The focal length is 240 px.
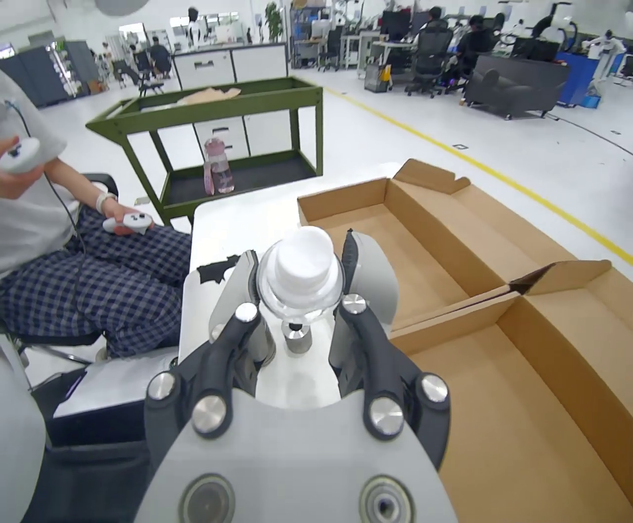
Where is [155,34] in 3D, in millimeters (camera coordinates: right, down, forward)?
(-3172, -4599, 4601)

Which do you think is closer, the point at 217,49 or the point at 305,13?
the point at 217,49

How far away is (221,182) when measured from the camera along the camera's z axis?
3.344ft

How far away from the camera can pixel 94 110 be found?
4.01 m

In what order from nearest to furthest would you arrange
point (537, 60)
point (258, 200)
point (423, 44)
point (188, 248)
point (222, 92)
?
point (258, 200) → point (188, 248) → point (222, 92) → point (537, 60) → point (423, 44)

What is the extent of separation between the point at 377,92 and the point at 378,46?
795mm

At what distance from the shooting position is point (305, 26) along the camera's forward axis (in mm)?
4867

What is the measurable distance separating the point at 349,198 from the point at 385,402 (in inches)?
19.50

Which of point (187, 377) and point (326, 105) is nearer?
point (187, 377)

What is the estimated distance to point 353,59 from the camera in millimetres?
5167

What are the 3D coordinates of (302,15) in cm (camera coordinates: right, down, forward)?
(-7.2, -508.0, 475.1)

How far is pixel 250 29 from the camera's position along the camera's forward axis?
16.133 feet

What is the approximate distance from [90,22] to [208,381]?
24.971ft

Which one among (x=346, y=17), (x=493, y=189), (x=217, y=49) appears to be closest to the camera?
(x=217, y=49)

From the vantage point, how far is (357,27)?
4.59 m

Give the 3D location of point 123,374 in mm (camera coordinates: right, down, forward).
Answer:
(-450, 299, 561)

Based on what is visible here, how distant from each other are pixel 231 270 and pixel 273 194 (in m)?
0.34

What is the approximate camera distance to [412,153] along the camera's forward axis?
2.17 meters

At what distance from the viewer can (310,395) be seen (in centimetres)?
29.7

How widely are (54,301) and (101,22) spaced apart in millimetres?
7087

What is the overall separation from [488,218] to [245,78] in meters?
1.71

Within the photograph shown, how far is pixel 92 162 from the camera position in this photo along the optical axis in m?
2.46

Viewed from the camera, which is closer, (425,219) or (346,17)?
(425,219)
